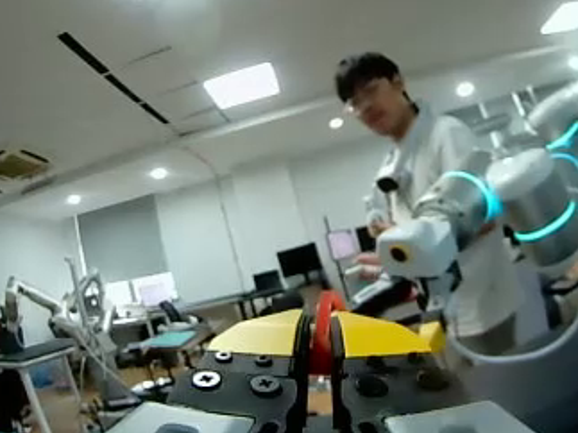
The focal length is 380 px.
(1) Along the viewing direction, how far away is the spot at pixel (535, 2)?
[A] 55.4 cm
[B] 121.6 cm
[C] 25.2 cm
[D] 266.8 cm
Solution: D
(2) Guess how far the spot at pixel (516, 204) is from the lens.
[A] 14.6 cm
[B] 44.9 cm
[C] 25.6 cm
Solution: B
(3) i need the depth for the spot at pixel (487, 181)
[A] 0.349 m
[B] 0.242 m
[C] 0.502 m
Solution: C
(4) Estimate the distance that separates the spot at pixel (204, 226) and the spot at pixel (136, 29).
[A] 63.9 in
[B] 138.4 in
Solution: B
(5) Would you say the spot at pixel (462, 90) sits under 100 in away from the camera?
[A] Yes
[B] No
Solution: B
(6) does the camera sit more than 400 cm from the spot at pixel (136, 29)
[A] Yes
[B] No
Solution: B
